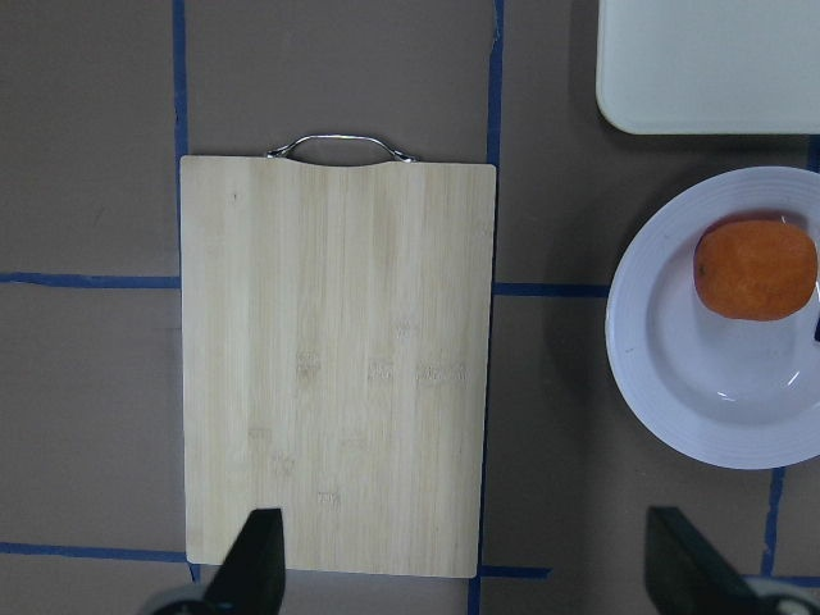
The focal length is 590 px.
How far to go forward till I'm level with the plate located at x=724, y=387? about 0.298 metres
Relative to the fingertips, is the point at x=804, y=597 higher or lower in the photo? lower
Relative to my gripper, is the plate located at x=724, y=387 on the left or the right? right
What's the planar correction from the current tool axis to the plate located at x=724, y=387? right 0.230 metres / down 0.035 metres
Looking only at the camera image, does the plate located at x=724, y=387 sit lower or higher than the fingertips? higher
